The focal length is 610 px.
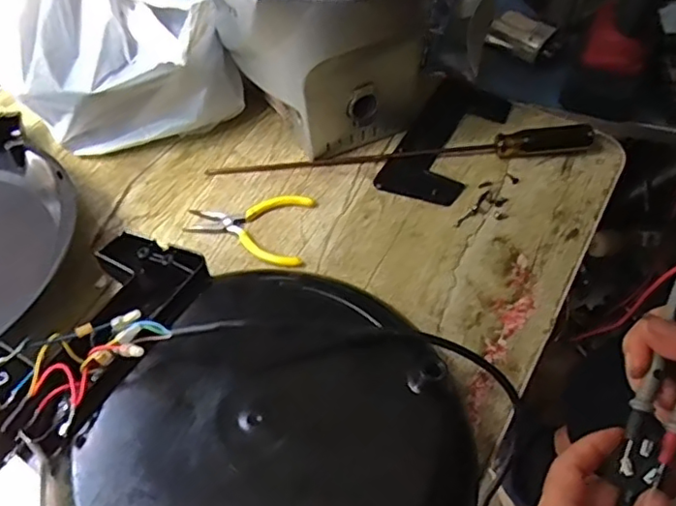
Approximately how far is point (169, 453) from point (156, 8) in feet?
1.36

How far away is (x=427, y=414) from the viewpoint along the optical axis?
42.3cm

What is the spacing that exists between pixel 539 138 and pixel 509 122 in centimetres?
5.2

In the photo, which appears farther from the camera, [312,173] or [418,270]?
[312,173]

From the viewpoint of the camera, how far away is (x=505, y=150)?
63.7 centimetres

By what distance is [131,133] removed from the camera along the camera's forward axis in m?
0.64

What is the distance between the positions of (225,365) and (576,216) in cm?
37.4

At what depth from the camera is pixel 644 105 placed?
2.229 feet

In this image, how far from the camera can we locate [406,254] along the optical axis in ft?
1.89

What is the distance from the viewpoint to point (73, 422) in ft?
1.33

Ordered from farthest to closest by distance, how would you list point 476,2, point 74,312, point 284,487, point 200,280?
point 476,2 → point 74,312 → point 200,280 → point 284,487

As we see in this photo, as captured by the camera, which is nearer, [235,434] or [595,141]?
[235,434]

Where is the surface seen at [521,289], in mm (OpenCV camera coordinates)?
(166, 34, 556)

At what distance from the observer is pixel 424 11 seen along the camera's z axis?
0.58 meters

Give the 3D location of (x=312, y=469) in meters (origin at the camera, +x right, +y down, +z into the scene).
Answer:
(-0.017, 0.142, 0.393)

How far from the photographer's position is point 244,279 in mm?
506

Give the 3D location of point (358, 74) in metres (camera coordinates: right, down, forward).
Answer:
(0.020, -0.175, 0.610)

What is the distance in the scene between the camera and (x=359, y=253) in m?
0.57

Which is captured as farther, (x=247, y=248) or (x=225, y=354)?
(x=247, y=248)

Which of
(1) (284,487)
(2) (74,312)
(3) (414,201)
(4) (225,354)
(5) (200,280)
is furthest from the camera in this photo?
(3) (414,201)

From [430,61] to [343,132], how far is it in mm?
557

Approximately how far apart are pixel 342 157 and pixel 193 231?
0.17 m

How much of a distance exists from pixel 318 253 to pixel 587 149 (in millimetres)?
304
